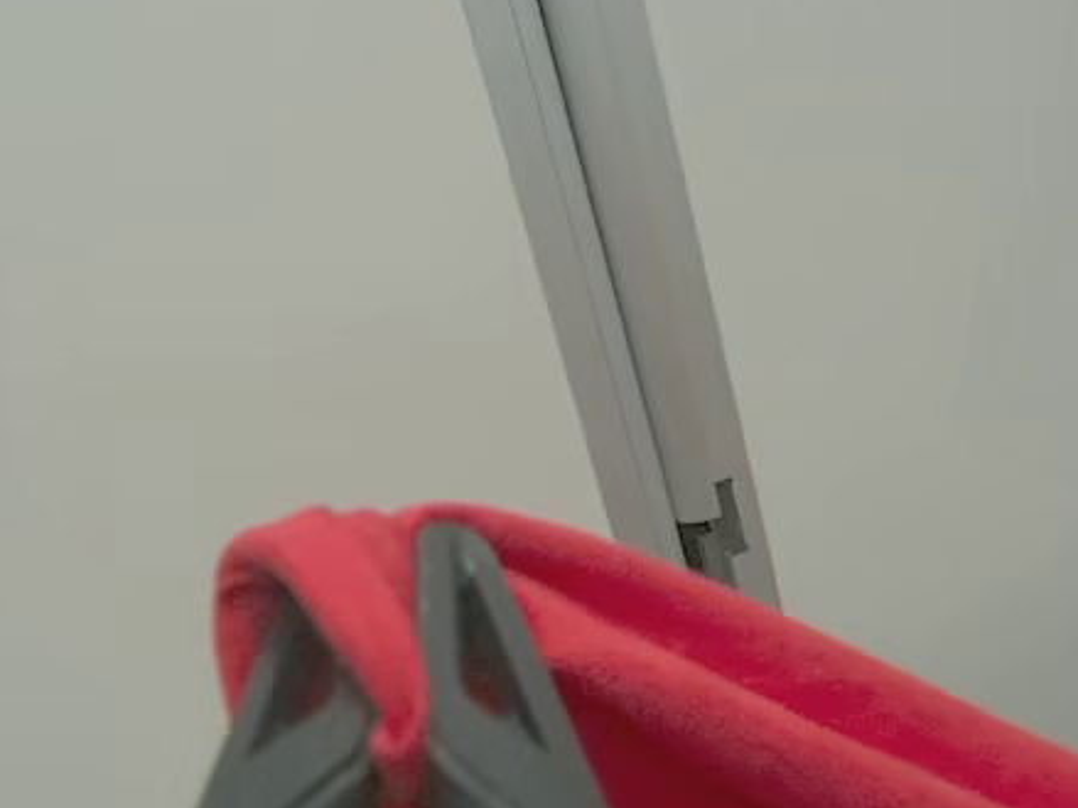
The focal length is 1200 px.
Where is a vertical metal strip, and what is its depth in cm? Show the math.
Pixel: (578, 175)
Endpoints: (501, 139), (667, 93)
Size in the image = √((667 − 501)² + (139 − 93)²) = 172 px
Real size ≈ 6.6 cm
Depth = focal length × real size / size in the image = 1200 × 6.6 / 172 = 46.0 cm
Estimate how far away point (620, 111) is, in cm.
44.1
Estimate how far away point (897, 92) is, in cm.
46.4
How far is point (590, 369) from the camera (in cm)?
45.4
